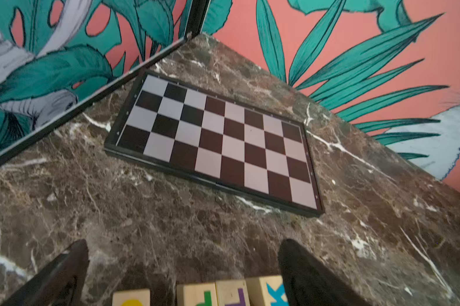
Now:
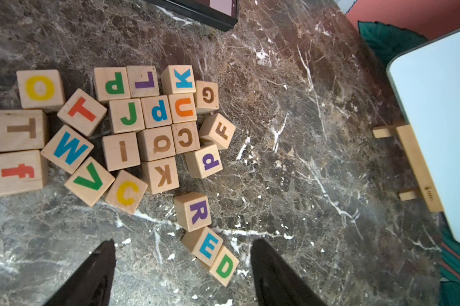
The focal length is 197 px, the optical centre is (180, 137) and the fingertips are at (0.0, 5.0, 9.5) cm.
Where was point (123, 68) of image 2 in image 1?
[212, 284]
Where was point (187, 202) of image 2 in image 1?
out of view
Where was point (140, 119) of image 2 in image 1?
out of view
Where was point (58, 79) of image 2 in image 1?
[149, 302]
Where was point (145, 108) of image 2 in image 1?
out of view
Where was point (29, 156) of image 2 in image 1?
out of view
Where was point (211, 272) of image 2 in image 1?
out of view
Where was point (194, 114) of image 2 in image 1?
out of view
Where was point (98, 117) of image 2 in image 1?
out of view
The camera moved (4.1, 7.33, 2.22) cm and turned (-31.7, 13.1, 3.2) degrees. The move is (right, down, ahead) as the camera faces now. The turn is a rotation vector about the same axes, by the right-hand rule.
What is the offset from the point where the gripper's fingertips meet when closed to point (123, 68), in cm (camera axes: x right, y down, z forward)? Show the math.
Same point in image 1: (212, 284)
Lens distortion: small, but non-square pixels can throw off triangulation
Depth by eye ≈ 18.7 cm
Right of the camera ≈ -5.5 cm
Down from the camera ≈ -6.1 cm
From the fingertips = (right, down, depth) − fingertips = (-5.5, -6.1, 18.7) − (0.0, 5.0, 9.5) = (-5.5, -11.1, 9.2) cm
Would closing now pinch that exact spot? no
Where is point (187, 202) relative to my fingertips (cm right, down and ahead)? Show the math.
Same point in image 1: out of view, so can't triangulate
Depth by eye ≈ 20.2 cm
Right of the camera ≈ 0.7 cm
Down from the camera ≈ 6.3 cm
From the fingertips = (right, down, depth) − fingertips = (0.7, 6.3, 20.2) − (0.0, 5.0, 9.5) = (0.7, 1.3, 10.7) cm
Would closing now pinch that exact spot? no
